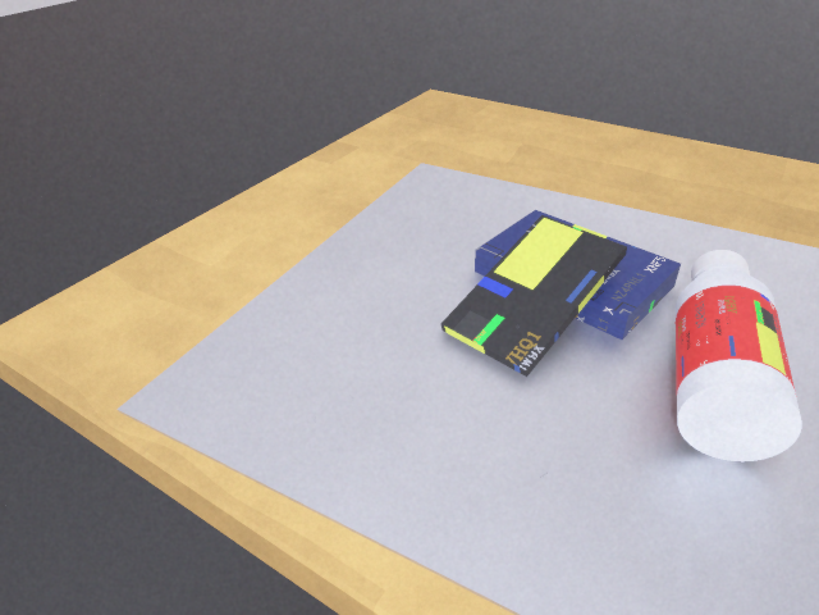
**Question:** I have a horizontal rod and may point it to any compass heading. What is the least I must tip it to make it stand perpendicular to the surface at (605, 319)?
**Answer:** Roughly 0 deg

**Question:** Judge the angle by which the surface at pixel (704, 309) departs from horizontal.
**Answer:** Roughly 40 deg

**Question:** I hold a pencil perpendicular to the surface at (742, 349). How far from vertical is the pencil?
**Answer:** Roughly 6 deg

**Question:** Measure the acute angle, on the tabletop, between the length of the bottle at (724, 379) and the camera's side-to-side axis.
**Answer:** Roughly 72 deg

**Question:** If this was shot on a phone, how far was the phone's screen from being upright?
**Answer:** Roughly 38 deg

